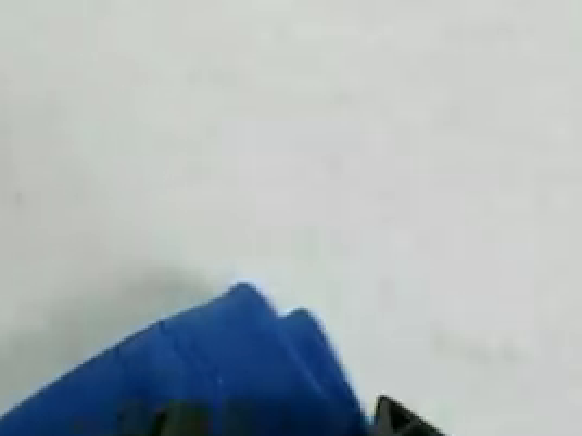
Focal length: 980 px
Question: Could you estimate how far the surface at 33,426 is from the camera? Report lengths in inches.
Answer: 5.4

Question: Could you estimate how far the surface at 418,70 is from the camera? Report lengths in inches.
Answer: 6.5

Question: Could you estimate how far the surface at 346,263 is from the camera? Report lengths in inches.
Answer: 6.3

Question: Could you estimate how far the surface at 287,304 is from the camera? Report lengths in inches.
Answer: 6.3

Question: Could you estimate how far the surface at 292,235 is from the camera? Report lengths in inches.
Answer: 6.3

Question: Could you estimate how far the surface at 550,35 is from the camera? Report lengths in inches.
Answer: 6.6

